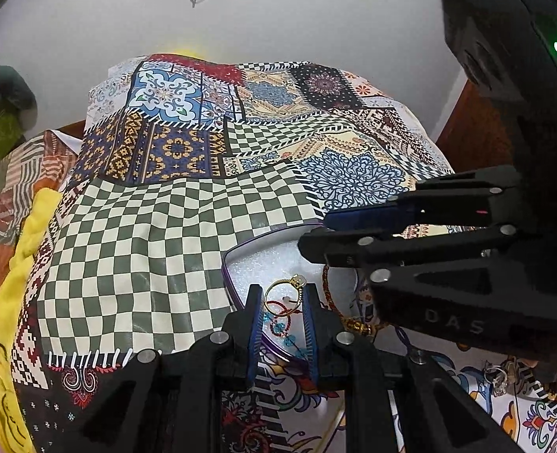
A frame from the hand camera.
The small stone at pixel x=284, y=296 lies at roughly 151 millimeters from the camera.
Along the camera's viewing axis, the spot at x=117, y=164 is 227 millimeters out.
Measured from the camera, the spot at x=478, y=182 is 100 millimeters away.
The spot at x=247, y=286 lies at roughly 155 millimeters from the camera.
